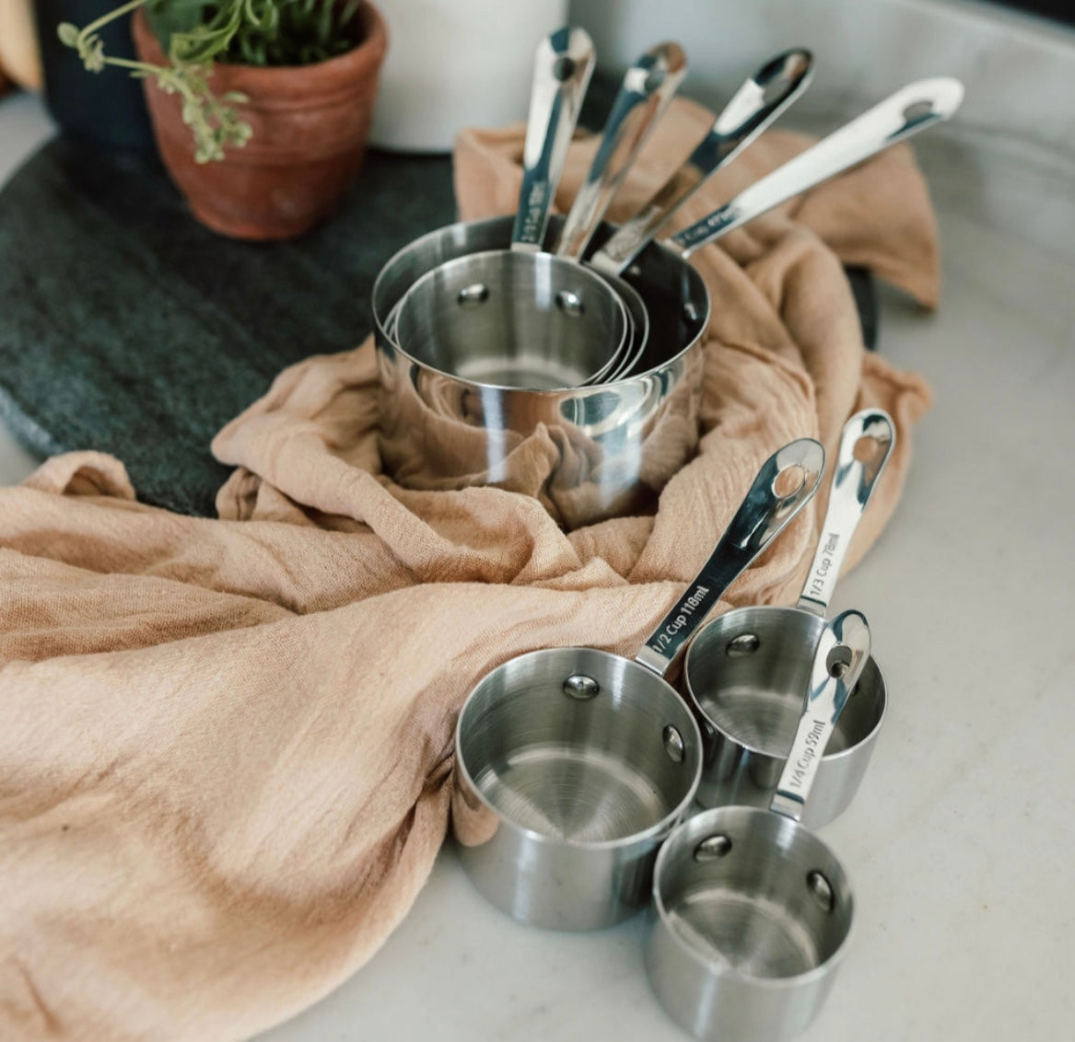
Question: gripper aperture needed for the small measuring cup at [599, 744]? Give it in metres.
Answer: 0.062 metres.

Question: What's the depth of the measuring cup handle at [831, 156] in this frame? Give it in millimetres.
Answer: 555 millimetres.

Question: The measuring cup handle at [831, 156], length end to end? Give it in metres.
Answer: 0.097 metres.

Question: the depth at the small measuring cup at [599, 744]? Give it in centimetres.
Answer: 50.0 centimetres.

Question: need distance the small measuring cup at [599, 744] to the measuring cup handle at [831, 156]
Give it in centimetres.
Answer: 18.8 centimetres.

